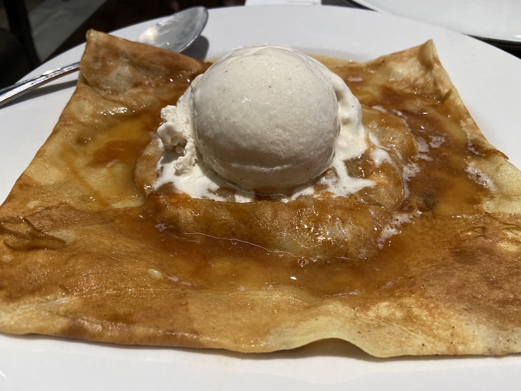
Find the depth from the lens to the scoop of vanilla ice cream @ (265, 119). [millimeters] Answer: Roughly 182 millimeters.
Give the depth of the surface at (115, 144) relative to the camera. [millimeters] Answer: 217 millimeters, roughly.
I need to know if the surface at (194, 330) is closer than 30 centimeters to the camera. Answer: yes
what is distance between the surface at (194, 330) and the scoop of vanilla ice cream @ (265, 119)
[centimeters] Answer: It comes to 7.2 centimeters.
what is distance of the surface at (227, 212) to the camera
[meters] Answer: The surface at (227, 212) sits about 0.184 meters away.
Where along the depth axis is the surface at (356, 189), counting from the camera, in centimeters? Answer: It's 19.4 centimeters away.
